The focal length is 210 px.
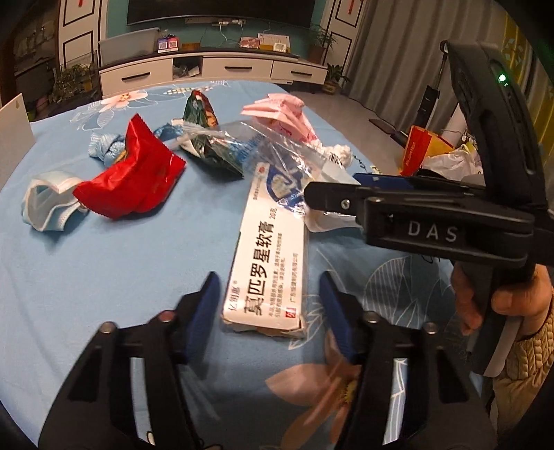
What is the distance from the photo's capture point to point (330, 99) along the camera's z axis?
1.870 meters

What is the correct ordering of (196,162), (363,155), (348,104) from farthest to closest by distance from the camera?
(348,104) > (363,155) > (196,162)

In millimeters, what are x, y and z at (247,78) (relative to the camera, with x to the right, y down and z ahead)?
(-172, -1218, 1503)

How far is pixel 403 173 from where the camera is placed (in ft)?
3.611

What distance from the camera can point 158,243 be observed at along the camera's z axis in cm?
13.6

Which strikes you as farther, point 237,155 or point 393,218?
point 237,155

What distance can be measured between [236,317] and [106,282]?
0.094 m

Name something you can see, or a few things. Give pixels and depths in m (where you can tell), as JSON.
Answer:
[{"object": "red wrapper", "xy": [131, 176], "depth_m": 0.125}, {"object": "green snack bag", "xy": [204, 138]}, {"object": "face mask", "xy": [45, 200]}, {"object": "white ointment box", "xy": [266, 270], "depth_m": 0.114}, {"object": "blue flowered cloth", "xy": [103, 277], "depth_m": 0.110}]

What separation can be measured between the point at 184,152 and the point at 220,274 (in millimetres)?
144

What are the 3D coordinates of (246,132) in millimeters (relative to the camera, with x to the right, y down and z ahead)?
(-16, -66, 146)

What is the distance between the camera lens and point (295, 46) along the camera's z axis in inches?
62.49

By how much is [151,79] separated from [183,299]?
5.789ft

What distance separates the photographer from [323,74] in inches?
66.84

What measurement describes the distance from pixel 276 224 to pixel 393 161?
4.740 feet

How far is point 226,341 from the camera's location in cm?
10.5

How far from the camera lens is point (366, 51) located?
1650mm

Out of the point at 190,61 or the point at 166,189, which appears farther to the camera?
the point at 190,61

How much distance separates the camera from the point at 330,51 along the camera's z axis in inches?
67.37
